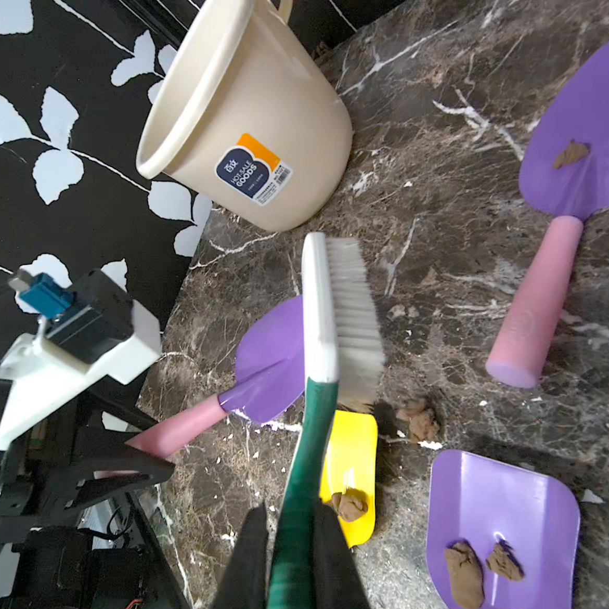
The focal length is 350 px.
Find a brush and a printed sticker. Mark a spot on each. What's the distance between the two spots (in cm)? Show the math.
Brush: at (345, 358), depth ≈ 11.1 cm
Printed sticker: at (251, 170), depth ≈ 35.1 cm
Difference in the image plane ≈ 16.1 cm
Depth difference = 35.1 - 11.1 = 24.0 cm
Total distance = √(difference in the image plane² + depth difference²) = √(16.1² + 24.0²) = 28.9 cm
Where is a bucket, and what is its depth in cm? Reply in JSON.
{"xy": [248, 122], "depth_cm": 31.9}
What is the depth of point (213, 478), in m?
0.408
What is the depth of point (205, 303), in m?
0.574
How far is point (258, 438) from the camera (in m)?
0.373
